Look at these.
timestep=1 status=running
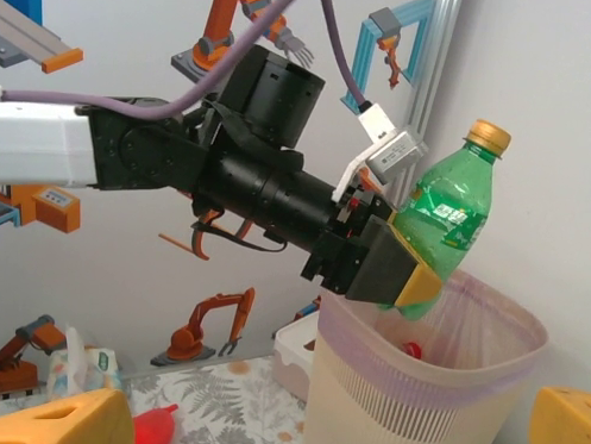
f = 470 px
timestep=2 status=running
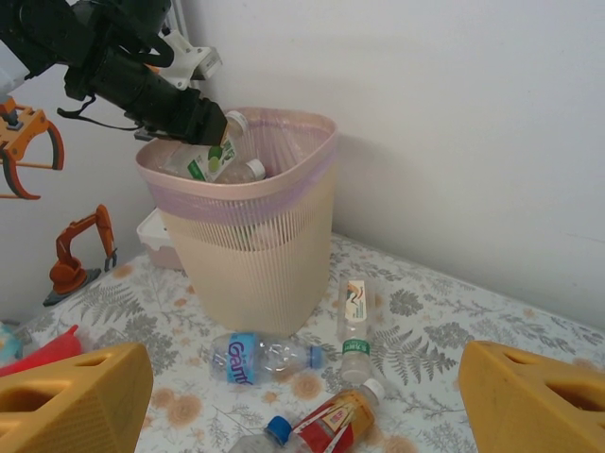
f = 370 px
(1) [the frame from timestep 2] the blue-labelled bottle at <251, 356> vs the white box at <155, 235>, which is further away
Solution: The white box
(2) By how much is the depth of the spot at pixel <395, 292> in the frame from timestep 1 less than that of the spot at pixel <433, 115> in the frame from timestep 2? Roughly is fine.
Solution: 0.28 m
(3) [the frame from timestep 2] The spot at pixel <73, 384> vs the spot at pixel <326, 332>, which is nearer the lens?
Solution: The spot at pixel <73, 384>
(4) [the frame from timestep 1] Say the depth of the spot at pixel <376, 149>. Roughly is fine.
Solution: 0.34 m
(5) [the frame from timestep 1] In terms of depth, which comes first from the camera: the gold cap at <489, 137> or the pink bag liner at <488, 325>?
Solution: The gold cap
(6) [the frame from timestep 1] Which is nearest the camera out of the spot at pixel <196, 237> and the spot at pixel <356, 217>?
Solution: The spot at pixel <356, 217>
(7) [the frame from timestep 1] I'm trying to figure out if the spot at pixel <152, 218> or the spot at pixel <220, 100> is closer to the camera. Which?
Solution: The spot at pixel <220, 100>
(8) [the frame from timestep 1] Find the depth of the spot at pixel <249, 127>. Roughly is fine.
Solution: 0.35 m
